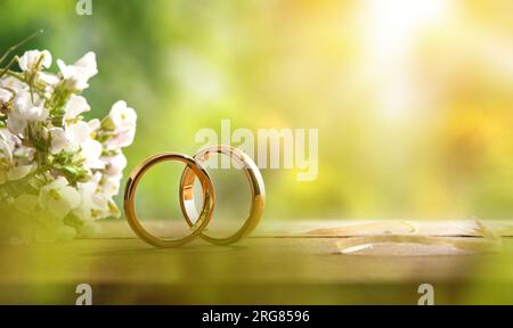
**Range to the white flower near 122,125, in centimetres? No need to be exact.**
26

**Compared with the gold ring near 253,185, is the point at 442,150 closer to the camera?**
nope

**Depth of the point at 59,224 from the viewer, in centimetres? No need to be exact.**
26

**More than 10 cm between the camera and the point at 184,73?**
yep

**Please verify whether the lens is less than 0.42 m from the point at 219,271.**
yep

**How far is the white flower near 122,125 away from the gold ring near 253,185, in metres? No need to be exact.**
0.03

